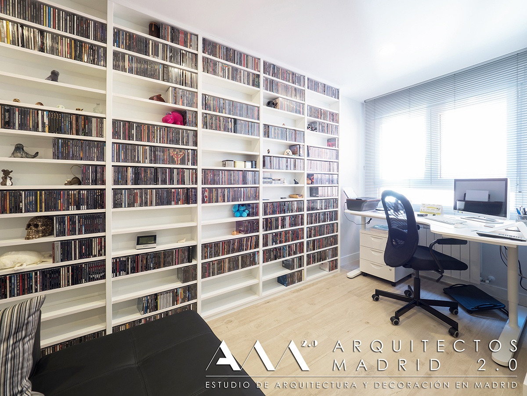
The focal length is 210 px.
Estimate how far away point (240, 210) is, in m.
2.060
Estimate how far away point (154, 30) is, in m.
1.612
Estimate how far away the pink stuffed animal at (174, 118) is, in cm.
173.3
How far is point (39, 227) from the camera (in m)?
1.270
